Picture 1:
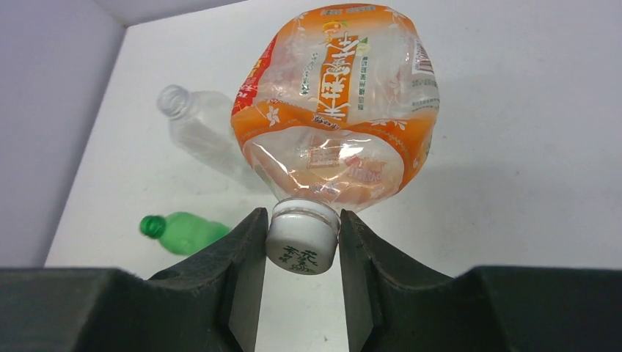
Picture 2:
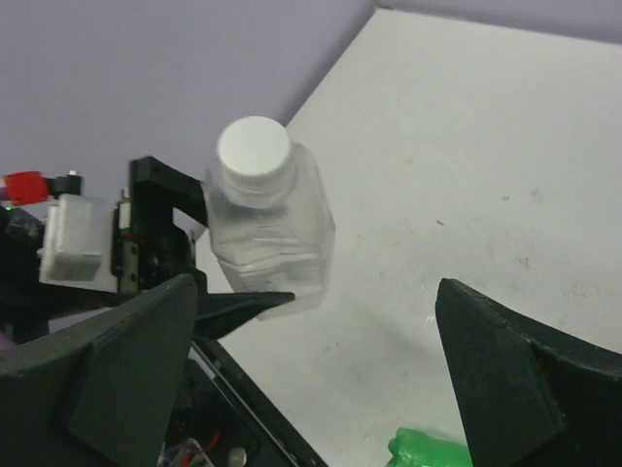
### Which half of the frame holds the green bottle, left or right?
right

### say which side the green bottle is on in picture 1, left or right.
left

